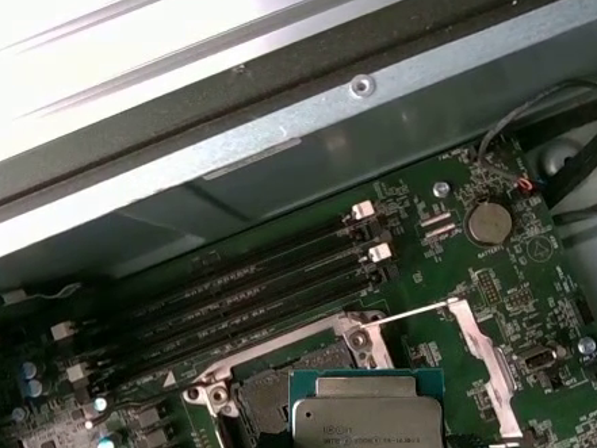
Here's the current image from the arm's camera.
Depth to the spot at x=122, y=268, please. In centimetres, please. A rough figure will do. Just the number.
25
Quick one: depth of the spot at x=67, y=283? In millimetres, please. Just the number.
242
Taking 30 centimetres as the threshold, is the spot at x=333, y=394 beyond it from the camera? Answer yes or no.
No
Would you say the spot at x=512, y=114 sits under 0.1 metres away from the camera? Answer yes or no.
No
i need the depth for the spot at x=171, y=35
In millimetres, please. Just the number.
291
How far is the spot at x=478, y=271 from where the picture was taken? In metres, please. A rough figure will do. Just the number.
0.25
